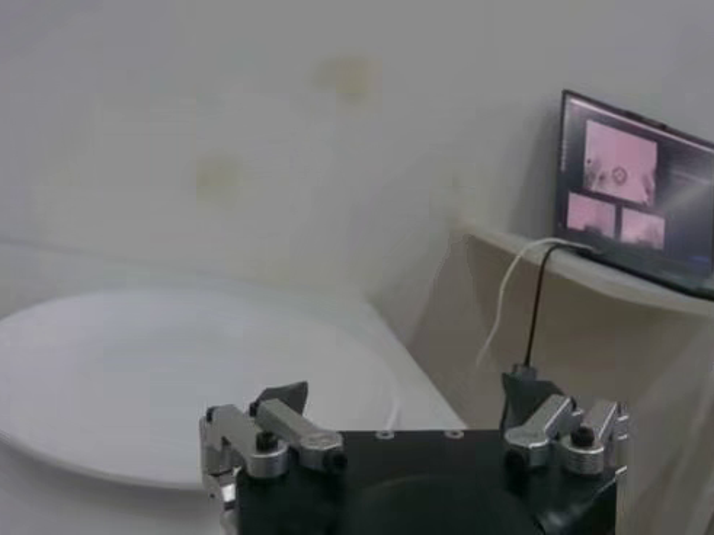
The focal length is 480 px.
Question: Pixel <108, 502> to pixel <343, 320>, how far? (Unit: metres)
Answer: The distance is about 0.403 metres.

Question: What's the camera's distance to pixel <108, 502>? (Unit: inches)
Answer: Approximately 10.3 inches.

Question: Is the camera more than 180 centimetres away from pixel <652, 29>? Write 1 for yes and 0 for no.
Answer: 0

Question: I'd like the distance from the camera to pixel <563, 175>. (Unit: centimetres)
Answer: Close to 73.2 centimetres.

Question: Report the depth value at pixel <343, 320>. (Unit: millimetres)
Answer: It's about 644 millimetres away.

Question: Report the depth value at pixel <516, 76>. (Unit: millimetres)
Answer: Close to 749 millimetres.

